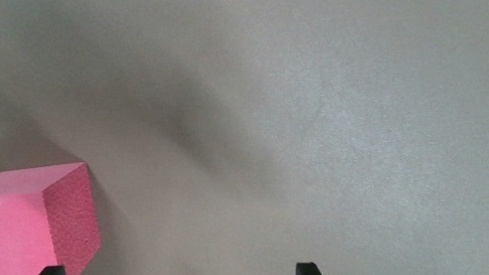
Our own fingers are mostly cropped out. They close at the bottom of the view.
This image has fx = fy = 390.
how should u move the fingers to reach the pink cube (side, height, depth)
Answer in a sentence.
Travel 8.6 centimetres left, 0.6 centimetres up and 3.8 centimetres forward.
